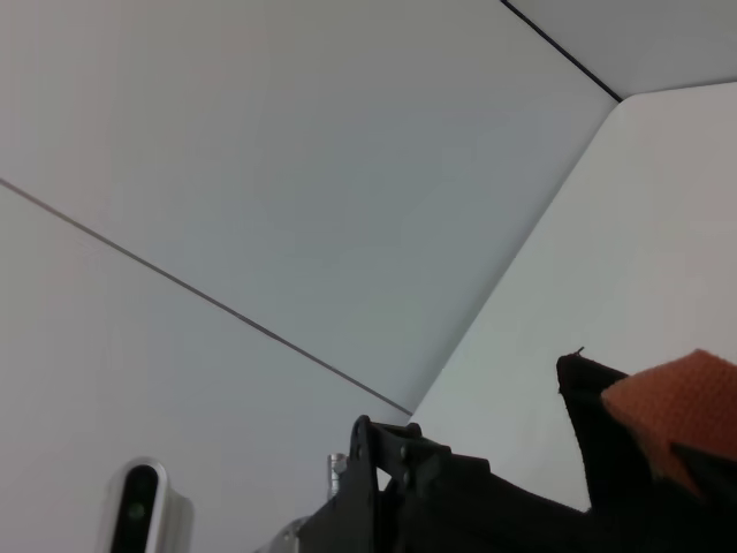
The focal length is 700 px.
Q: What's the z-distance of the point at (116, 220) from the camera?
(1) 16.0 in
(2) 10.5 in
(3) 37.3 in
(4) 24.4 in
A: 4
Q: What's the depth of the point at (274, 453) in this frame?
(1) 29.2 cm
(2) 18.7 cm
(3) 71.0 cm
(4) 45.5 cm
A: 3
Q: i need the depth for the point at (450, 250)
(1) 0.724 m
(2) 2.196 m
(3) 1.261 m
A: 1
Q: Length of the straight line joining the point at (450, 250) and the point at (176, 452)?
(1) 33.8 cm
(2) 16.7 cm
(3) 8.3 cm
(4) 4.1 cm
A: 1
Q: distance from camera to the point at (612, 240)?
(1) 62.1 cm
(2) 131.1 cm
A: 1
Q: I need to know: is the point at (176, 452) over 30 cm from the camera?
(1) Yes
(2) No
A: 1
